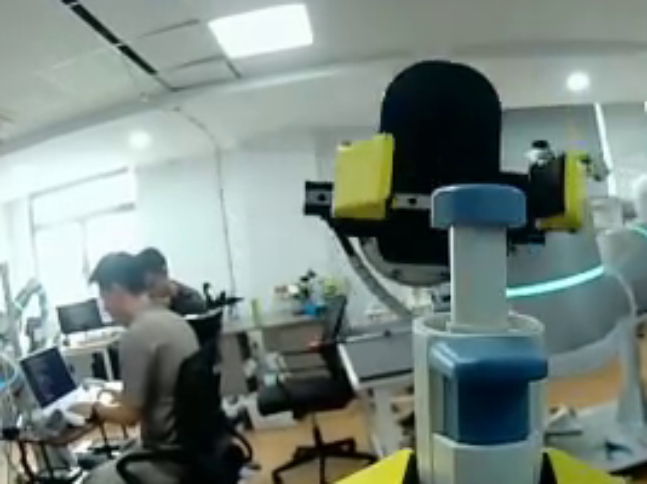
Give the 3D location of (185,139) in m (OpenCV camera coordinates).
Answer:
(-1.379, -0.977, 4.830)

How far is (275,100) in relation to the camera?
4.24m

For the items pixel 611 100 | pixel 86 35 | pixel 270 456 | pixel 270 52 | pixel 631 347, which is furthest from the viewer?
pixel 611 100

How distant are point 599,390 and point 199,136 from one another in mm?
4129

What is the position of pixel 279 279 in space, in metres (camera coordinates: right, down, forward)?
(-0.451, 0.376, 5.250)

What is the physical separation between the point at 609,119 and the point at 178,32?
4.68 meters

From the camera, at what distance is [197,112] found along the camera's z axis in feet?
13.79

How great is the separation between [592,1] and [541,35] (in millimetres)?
653

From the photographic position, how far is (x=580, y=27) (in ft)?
10.91

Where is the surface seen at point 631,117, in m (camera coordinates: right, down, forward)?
(3.473, -1.519, 5.067)

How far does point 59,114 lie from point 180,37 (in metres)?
1.52

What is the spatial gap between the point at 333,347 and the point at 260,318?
1.54 meters

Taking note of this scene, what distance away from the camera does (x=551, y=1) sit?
2899mm

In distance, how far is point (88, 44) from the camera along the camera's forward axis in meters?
2.74

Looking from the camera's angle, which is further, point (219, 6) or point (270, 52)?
point (270, 52)

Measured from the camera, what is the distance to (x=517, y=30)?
341.1cm

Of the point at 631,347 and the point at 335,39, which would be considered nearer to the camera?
the point at 631,347

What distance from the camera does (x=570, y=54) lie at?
3.66 m

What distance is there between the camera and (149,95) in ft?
12.53

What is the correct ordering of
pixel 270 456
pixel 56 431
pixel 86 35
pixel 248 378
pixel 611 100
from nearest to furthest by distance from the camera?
pixel 56 431, pixel 86 35, pixel 270 456, pixel 248 378, pixel 611 100

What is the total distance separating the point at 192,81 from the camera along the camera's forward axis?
3712 mm

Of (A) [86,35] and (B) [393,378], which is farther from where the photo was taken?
(A) [86,35]

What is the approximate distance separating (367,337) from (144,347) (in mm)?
1121
